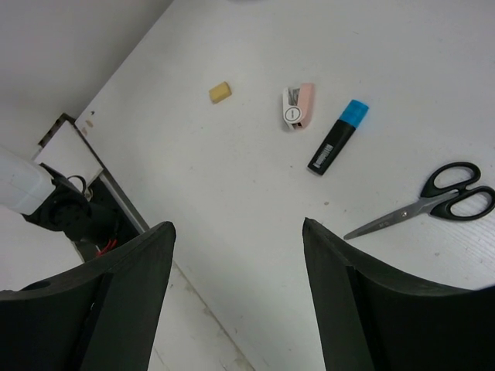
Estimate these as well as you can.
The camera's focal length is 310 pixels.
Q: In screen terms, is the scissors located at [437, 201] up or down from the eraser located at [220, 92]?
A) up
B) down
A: B)
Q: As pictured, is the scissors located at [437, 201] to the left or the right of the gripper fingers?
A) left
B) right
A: B)
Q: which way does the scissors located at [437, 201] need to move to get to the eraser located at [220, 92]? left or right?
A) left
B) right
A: A)
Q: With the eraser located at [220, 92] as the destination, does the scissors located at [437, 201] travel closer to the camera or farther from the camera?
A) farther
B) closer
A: A)
